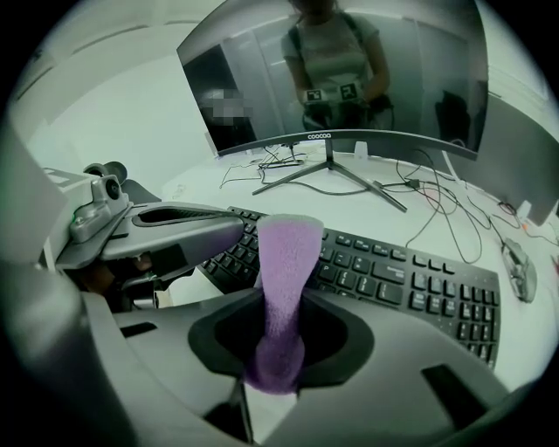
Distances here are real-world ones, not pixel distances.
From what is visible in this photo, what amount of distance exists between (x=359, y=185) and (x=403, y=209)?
0.107 m

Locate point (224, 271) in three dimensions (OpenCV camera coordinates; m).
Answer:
(-0.077, 0.063, 0.158)

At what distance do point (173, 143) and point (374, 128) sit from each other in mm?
2095

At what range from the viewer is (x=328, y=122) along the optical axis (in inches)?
7.65

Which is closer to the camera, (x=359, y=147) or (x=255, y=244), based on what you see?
(x=255, y=244)

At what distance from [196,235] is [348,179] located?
0.314 m

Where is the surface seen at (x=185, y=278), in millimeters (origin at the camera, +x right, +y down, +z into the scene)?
(-182, 102, 202)

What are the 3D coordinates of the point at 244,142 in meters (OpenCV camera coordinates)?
(-0.100, -0.207, 0.298)

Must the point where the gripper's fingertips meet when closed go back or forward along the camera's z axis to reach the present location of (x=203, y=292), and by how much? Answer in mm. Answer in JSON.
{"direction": "forward", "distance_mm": 69}

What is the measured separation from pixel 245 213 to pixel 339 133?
22.0 centimetres

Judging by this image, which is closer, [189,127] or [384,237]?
[384,237]

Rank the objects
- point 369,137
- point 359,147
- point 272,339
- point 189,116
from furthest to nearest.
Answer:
point 189,116 > point 359,147 > point 369,137 > point 272,339

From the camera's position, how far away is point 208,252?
0.284 ft

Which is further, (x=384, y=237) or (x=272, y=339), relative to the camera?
(x=384, y=237)

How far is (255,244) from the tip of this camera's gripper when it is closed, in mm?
73

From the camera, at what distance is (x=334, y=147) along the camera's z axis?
415 millimetres

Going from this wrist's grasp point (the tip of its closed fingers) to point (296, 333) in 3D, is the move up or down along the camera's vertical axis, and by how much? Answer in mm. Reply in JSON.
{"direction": "down", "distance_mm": 28}

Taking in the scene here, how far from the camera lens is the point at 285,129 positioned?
237 mm

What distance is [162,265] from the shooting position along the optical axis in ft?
0.205

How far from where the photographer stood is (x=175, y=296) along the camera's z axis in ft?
0.592

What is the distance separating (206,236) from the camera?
0.269 ft

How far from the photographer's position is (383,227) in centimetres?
17.2

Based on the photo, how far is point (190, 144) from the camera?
4.591ft

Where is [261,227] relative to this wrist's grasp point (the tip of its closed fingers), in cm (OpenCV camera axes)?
(-1.1, -5.0, 0.3)

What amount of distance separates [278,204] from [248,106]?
0.228m

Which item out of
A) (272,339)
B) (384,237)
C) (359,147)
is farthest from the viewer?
(359,147)

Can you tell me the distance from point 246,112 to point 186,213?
10.63 inches
